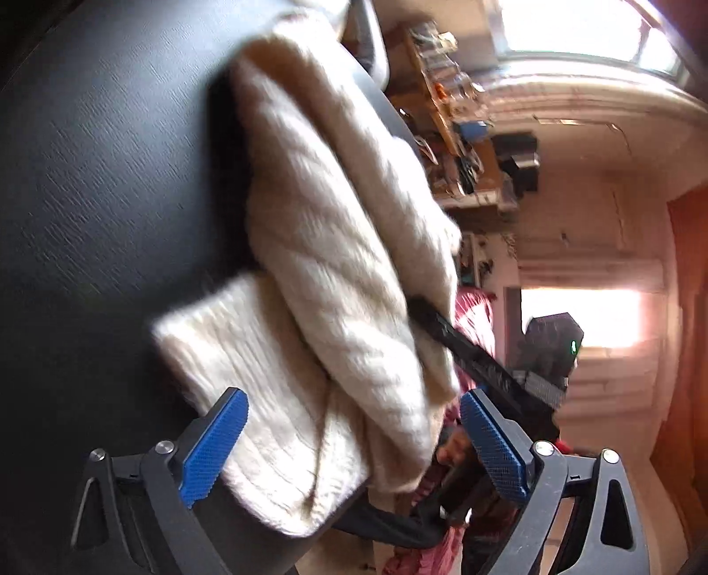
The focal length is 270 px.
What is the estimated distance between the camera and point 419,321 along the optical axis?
17.6 cm

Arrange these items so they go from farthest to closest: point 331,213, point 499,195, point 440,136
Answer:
point 499,195
point 440,136
point 331,213

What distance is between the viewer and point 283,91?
0.11 metres

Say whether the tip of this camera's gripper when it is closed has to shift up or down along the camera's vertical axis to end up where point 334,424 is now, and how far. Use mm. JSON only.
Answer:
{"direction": "down", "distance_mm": 38}

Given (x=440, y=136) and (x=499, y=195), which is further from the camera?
(x=499, y=195)

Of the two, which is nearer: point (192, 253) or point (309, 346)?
point (192, 253)

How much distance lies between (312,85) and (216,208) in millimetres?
86

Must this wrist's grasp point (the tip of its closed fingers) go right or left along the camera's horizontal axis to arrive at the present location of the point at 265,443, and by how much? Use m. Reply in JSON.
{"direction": "left", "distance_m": 0.046}

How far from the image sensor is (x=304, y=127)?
115 millimetres

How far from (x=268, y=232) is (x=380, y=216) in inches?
2.47

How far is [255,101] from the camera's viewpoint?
4.16 inches

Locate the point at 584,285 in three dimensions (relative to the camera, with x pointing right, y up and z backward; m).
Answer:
(2.307, 0.245, -1.985)

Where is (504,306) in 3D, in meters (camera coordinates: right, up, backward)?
(1.480, 0.032, -2.389)

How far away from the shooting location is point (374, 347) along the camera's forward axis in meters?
0.15

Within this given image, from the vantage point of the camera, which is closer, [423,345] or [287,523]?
[287,523]

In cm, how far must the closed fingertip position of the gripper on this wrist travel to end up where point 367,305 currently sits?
4.1

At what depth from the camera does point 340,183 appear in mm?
127

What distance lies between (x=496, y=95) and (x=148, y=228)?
4.894ft

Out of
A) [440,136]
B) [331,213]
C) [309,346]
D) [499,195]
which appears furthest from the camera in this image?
[499,195]

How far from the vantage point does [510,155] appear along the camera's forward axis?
168.9 centimetres

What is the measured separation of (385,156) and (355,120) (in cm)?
2.7

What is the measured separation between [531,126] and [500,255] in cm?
131.4

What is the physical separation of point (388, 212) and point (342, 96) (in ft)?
0.25

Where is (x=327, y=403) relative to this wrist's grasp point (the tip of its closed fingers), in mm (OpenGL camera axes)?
(-16, -25, -36)

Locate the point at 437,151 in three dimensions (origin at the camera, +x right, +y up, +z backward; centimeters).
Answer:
(40.4, 75.3, -110.2)

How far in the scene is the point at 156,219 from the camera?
0.10 metres

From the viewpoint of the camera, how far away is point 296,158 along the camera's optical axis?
0.12 metres
